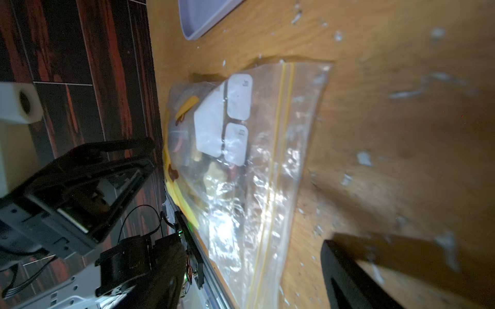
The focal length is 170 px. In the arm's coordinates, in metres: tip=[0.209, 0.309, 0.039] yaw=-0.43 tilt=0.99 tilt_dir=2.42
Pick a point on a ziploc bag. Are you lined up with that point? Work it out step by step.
Ziploc bag: pixel (238, 126)
Going straight down, the gripper lands at: (294, 228)
Offset right in the picture ≈ -0.037 m
Offset up in the picture ≈ 0.062 m
Picture right, in the arm's axes = (cos(yaw), sin(yaw)) = (cos(-0.43), sin(-0.43)) = (0.909, -0.417)
Picture up, in the arm's axes = (-sin(yaw), cos(yaw)) = (0.417, 0.909)
Move = offset right · picture right + offset up · picture up = -0.037 · (0.909, -0.417) + 0.062 · (0.417, 0.909) = (-0.008, 0.072) m
New position = tip + move = (0.209, 0.309) + (-0.008, 0.072) = (0.201, 0.381) m
Distance to move = √((-0.008)² + 0.072²) = 0.072 m
Lined up (within 0.02 m)? 0.072 ≥ 0.02, so no
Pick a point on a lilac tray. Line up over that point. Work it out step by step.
Lilac tray: pixel (193, 23)
Going straight down, the gripper lands at: (294, 228)
Offset right in the picture ≈ -0.157 m
Offset up in the picture ≈ 0.165 m
Picture right, in the arm's axes = (cos(yaw), sin(yaw)) = (cos(-0.43), sin(-0.43)) = (0.909, -0.417)
Picture up, in the arm's axes = (-sin(yaw), cos(yaw)) = (0.417, 0.909)
Move = offset right · picture right + offset up · picture up = -0.157 · (0.909, -0.417) + 0.165 · (0.417, 0.909) = (-0.074, 0.215) m
New position = tip + move = (0.209, 0.309) + (-0.074, 0.215) = (0.135, 0.524) m
Distance to move = √((-0.074)² + 0.215²) = 0.227 m
Lined up before the move (within 0.02 m)? 0.227 ≥ 0.02, so no
